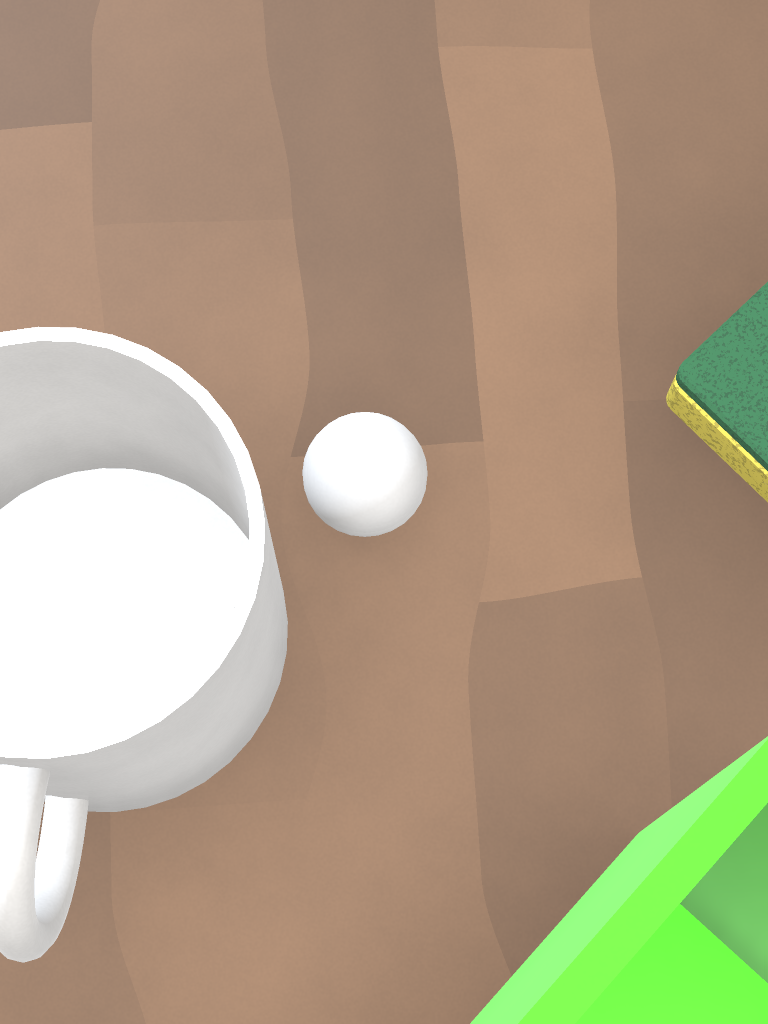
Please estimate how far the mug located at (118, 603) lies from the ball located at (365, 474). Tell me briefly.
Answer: Straight line: 7.0 cm.
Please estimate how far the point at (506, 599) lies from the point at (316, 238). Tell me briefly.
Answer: Straight line: 10.5 cm.
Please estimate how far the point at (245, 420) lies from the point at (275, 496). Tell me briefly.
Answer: Straight line: 2.1 cm.
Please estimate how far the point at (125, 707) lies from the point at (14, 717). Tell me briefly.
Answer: Straight line: 2.6 cm.
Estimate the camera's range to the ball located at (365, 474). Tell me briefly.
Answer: Roughly 46.6 cm.
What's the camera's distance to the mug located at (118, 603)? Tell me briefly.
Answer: About 48.4 cm.
